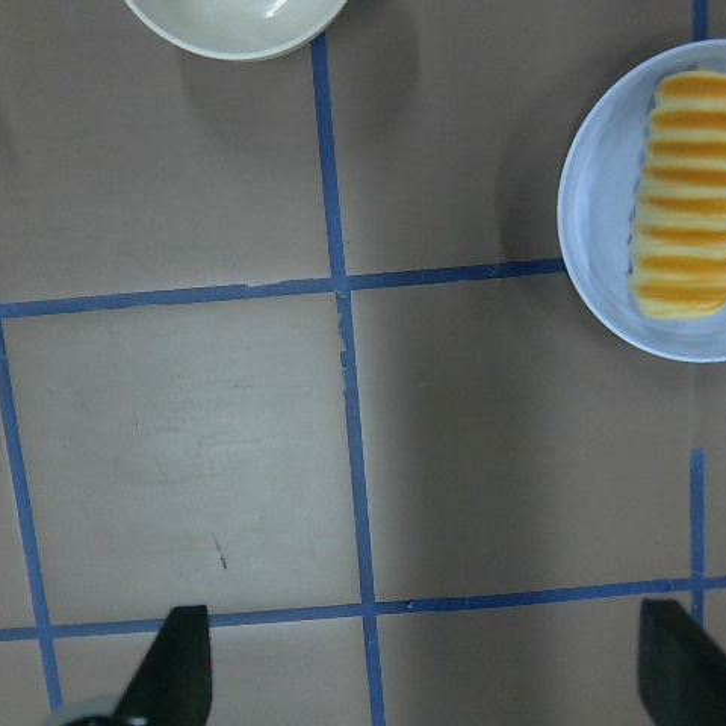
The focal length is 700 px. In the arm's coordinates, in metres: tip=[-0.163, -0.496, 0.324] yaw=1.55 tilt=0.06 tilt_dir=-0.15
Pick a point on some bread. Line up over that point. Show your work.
Bread: at (693, 194)
Spot straight below the gripper: (387, 369)
Offset right in the picture ≈ 0.185 m
Offset up in the picture ≈ 0.113 m
Picture right, in the arm's axes = (cos(yaw), sin(yaw)) = (cos(1.55), sin(1.55)) = (0.021, 1.000)
Picture up, in the arm's axes = (-sin(yaw), cos(yaw)) = (-1.000, 0.021)
Move = offset right × picture right + offset up × picture up = 0.185 × (0.021, 1.000) + 0.113 × (-1.000, 0.021) = (-0.109, 0.187) m
Target = tip + move = (-0.163, -0.496) + (-0.109, 0.187) = (-0.272, -0.309) m
Length of the move = √((-0.109)² + 0.187²) = 0.216 m
Already lined up (within 0.02 m)? 0.216 ≥ 0.02, so no
